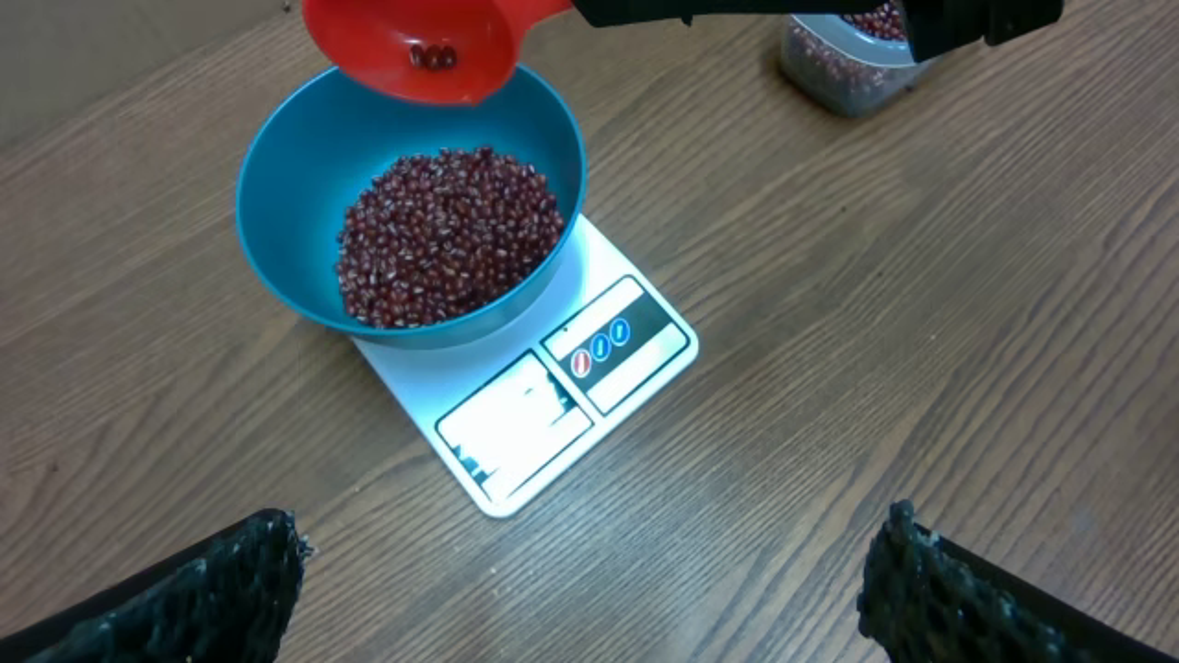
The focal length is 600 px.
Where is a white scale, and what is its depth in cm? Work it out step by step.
Position in the image: (513, 398)
Edges: (423, 435), (638, 270)
Span in the image = sqrt((638 - 423)^2 + (435 - 270)^2) = 271 px
Real span ≈ 15.2 cm
Depth = focal length * real span / span in the image = 600 * 15.2 / 271 = 33.7 cm
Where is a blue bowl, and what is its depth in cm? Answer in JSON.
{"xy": [341, 129], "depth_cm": 33.0}
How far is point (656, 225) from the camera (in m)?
0.39
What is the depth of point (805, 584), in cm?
30.4
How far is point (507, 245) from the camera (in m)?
0.32
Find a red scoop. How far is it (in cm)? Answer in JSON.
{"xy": [365, 30], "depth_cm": 19.6}
